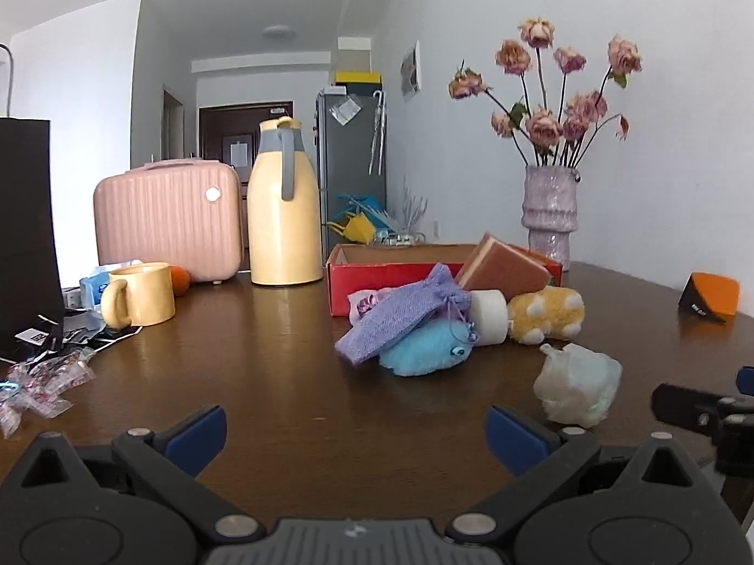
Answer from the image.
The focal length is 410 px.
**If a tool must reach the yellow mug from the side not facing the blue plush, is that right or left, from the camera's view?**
left

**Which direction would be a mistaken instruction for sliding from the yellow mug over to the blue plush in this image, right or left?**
left

